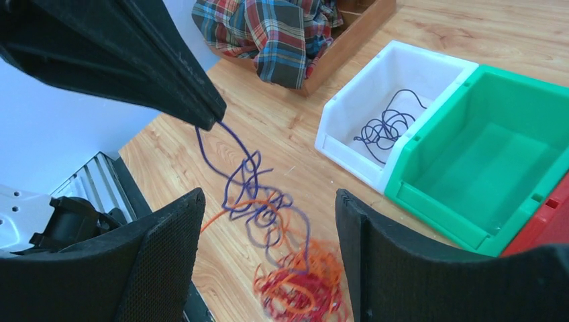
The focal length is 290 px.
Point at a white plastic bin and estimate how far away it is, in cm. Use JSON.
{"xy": [408, 67], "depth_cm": 40.4}
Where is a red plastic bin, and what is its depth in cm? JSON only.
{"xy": [548, 217], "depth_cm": 22.7}
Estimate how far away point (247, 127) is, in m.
0.535
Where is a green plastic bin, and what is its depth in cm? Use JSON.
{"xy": [482, 164], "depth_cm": 34.3}
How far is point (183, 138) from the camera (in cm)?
59.1
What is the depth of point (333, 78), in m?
0.522
